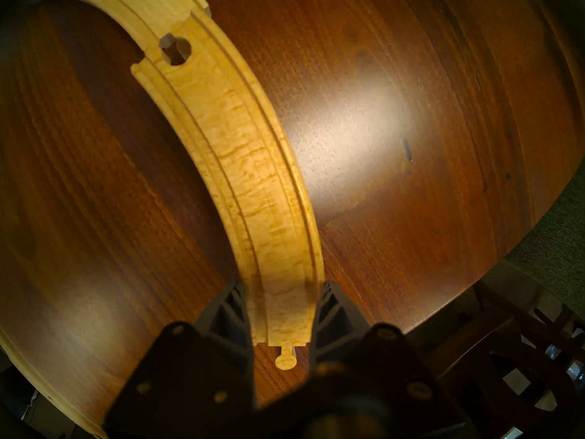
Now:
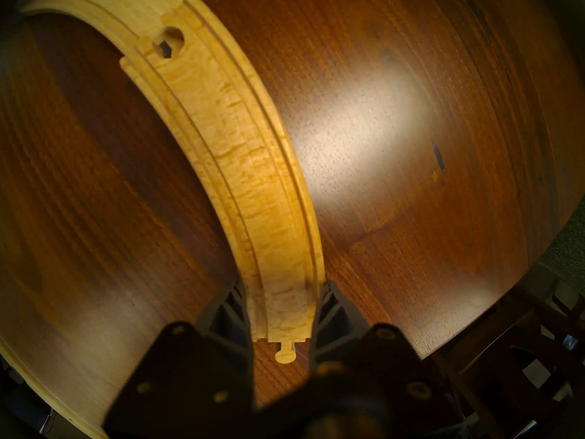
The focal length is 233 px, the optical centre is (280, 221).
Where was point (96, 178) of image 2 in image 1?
[99, 149]
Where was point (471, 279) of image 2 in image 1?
[438, 264]
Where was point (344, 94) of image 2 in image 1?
[324, 88]
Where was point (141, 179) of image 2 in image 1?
[140, 152]
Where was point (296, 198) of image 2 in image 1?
moved
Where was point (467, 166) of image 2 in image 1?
[433, 158]
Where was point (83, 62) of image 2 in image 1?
[96, 46]
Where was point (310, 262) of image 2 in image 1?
moved
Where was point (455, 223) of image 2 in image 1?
[421, 210]
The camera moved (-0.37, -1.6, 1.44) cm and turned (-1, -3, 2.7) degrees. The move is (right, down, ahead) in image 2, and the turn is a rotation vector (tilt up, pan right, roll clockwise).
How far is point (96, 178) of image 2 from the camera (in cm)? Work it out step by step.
Match in image 1: (99, 149)
Lens distortion: too large to triangulate
Estimated depth ≈ 10.9 cm
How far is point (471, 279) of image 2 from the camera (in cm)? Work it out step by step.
Match in image 1: (438, 264)
Lens distortion: too large to triangulate
Estimated depth ≈ 14.5 cm
